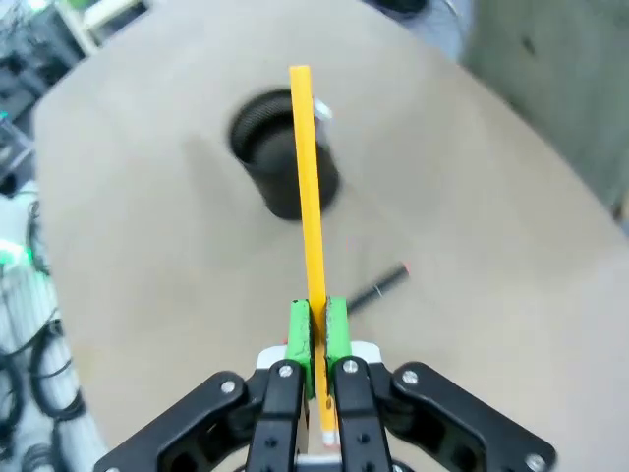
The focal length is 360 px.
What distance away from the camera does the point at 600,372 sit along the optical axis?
243 mm

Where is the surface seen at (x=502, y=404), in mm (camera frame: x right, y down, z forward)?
(161, 136, 256)

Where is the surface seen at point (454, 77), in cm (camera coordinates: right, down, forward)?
(16.9, -20.3, 37.8)

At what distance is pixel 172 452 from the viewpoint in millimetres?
74

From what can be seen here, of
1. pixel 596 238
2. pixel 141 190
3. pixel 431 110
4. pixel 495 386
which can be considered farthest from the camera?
pixel 141 190

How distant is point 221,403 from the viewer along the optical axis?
8.8 centimetres

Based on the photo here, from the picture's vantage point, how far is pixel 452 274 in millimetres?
305

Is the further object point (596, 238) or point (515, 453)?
point (596, 238)

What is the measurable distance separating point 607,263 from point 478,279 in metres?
0.15

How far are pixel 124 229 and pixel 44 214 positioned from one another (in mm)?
186

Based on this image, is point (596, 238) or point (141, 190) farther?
point (141, 190)

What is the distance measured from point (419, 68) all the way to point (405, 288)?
272 millimetres

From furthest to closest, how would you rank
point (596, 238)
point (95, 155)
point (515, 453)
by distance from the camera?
point (95, 155) → point (596, 238) → point (515, 453)

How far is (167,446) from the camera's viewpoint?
7.2cm

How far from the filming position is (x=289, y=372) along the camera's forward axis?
10.2cm

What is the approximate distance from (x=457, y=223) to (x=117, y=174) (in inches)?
16.35

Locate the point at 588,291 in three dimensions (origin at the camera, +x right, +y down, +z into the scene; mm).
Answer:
(263, 45, 272)

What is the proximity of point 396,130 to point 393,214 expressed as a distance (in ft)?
0.33

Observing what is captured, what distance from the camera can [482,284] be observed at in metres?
0.30

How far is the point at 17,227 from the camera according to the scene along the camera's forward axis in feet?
1.86

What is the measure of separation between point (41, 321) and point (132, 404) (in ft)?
1.29

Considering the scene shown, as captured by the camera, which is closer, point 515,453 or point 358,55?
point 515,453

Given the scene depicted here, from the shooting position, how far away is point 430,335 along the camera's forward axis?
0.29 m
